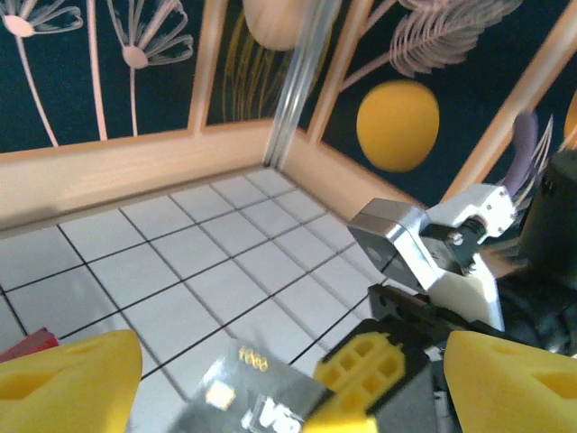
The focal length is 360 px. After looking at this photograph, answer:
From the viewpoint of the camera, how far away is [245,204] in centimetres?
75.3

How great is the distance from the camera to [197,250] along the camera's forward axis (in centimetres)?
60.8

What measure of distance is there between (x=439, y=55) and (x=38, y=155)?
2.254 ft

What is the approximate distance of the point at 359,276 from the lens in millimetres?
680

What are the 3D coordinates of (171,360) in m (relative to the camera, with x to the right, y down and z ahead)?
(-0.145, 0.179, 0.448)

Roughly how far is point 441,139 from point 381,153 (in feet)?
0.417

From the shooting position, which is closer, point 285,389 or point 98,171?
point 285,389

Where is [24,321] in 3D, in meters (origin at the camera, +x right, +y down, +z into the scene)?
(-0.318, 0.125, 0.429)

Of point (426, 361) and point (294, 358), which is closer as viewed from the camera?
point (426, 361)

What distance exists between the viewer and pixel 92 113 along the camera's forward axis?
544 mm

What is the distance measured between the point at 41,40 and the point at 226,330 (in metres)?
0.448

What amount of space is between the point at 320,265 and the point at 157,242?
0.295 meters

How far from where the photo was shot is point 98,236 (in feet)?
1.857

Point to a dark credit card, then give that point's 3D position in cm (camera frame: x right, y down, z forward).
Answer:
(257, 397), at (-1.3, 8.2, 16.2)

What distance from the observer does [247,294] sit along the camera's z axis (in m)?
0.565

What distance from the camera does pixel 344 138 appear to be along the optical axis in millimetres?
816

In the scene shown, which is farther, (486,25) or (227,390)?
(486,25)

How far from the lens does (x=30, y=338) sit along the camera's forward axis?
1.116 ft
